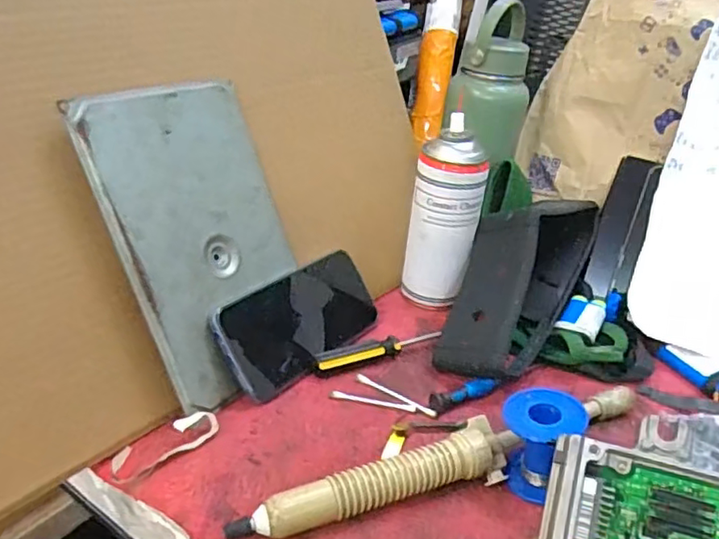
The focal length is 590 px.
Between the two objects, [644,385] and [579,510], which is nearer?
[579,510]

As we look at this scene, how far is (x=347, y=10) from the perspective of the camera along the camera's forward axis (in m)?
0.611

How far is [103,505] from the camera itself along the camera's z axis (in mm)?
454

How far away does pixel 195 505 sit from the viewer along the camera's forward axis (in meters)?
0.359

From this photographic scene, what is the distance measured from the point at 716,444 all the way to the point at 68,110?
525 millimetres

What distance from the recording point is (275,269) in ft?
1.659

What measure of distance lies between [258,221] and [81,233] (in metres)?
0.138

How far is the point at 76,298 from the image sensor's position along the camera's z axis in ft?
1.349

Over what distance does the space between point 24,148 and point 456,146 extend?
34.7 cm

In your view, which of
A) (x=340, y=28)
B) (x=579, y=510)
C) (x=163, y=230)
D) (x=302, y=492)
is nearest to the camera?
(x=579, y=510)

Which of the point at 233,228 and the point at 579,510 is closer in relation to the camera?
the point at 579,510

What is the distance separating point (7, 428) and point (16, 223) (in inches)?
5.08

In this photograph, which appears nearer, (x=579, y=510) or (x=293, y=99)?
(x=579, y=510)

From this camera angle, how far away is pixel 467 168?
1.783 ft

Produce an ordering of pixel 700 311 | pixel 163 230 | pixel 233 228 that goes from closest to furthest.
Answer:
pixel 163 230, pixel 233 228, pixel 700 311

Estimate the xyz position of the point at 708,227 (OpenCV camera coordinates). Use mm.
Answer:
(334, -41, 568)

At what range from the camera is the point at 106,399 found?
0.408 metres

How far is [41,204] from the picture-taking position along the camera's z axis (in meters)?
0.396

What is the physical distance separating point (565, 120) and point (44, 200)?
0.515 metres

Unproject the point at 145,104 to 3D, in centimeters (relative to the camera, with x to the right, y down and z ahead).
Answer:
(-15.4, -11.8, 42.6)

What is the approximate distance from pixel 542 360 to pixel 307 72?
0.352 meters

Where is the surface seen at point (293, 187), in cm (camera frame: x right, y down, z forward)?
(-6.2, -7.6, 55.4)

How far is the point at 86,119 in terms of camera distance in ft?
1.294
